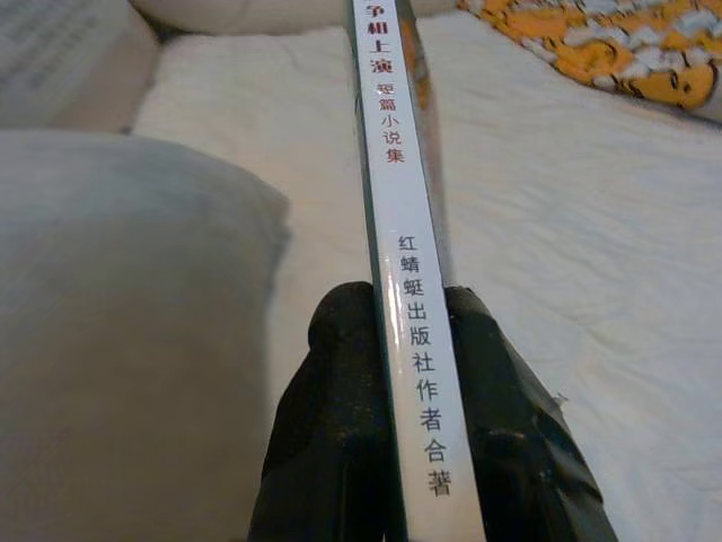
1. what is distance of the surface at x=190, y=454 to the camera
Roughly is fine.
The depth is 18 cm.
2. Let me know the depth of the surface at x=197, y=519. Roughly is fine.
Estimated at 17 cm.
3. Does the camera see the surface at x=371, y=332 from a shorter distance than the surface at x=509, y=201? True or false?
True
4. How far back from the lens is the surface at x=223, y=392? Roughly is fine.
The depth is 22 cm.
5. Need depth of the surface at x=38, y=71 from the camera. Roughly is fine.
About 51 cm.
